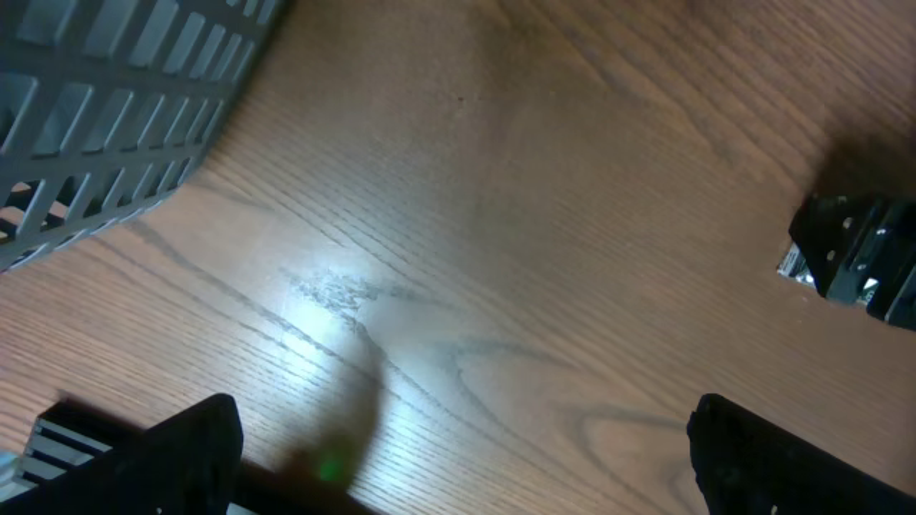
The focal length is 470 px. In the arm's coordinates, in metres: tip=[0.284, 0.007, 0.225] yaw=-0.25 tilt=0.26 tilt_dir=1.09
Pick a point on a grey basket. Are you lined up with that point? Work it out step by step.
Grey basket: at (125, 70)
Going straight down, the gripper lands at: (439, 237)
Offset right in the image ≈ -0.111 m
Offset up in the image ≈ 0.082 m
Image right, in the arm's axes = (cos(yaw), sin(yaw)) = (cos(-0.25), sin(-0.25)) = (0.969, -0.247)
Image up, in the arm's axes = (-sin(yaw), cos(yaw)) = (0.247, 0.969)
Move = offset right × image right + offset up × image up = -0.111 × (0.969, -0.247) + 0.082 × (0.247, 0.969) = (-0.087, 0.107) m
New position = tip + move = (0.284, 0.007) + (-0.087, 0.107) = (0.197, 0.114) m
Distance to move = √((-0.087)² + 0.107²) = 0.138 m
Lined up (within 0.02 m)? 0.138 ≥ 0.02, so no
